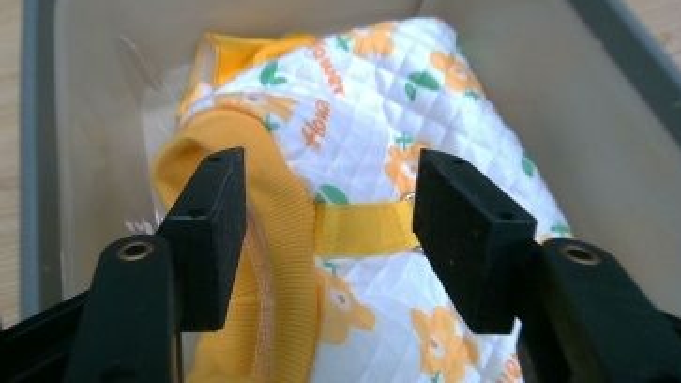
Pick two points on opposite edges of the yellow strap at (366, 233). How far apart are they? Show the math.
Physical span ≈ 1.9 cm
Opposite edges: (366, 204), (367, 255)
Apparent span = sqrt((367 - 366)^2 + (255 - 204)^2) = 51 px
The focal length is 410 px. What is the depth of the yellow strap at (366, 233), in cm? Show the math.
Depth = focal length * physical span / apparent span = 410 * 1.9 / 51 = 15.3 cm
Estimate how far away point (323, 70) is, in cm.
18.1
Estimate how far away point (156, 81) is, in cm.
21.1
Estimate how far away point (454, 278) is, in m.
0.083
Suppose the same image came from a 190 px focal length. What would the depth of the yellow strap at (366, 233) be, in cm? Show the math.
Depth = focal length * physical span / apparent span = 190 * 1.9 / 51 = 7.1 cm
